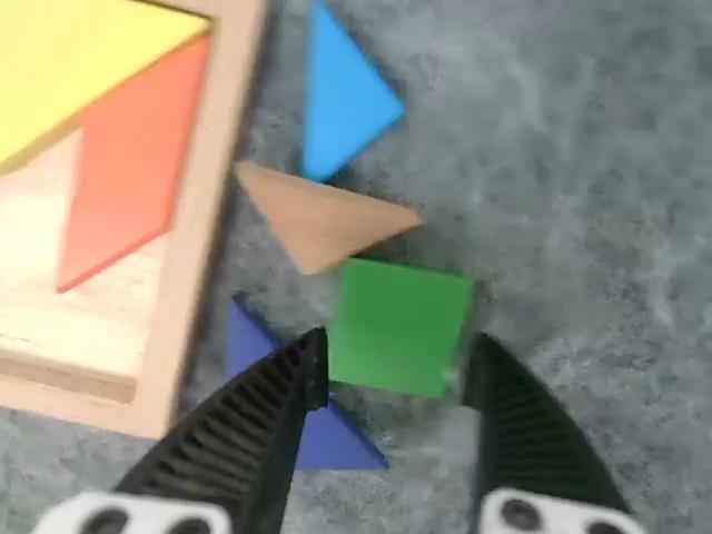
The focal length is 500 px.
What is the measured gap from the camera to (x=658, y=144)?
0.450 feet

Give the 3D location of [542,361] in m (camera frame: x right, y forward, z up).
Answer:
(0.057, 0.149, -0.030)

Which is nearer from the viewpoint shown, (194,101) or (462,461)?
(194,101)

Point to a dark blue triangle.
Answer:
(310, 423)

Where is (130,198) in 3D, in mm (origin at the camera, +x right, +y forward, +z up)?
(-56, 129, 16)

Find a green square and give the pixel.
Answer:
[402, 324]

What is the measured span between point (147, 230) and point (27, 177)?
3.7cm

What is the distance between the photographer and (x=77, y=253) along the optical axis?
0.131 metres

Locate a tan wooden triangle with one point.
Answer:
(322, 224)

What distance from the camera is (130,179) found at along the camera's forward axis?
12.8cm

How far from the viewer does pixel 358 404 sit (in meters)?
0.151

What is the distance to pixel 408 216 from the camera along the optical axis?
132 mm

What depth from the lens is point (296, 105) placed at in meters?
0.135

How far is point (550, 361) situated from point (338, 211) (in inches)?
3.04

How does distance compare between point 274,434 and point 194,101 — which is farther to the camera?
point 194,101

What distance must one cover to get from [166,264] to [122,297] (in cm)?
1.9

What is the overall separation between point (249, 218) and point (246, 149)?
0.019 metres

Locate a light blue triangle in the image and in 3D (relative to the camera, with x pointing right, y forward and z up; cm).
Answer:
[343, 99], at (-0.2, 12.8, 4.1)

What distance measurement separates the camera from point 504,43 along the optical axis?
13.3 cm

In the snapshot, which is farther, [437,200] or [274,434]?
[437,200]

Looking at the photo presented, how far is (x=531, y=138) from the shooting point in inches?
5.40
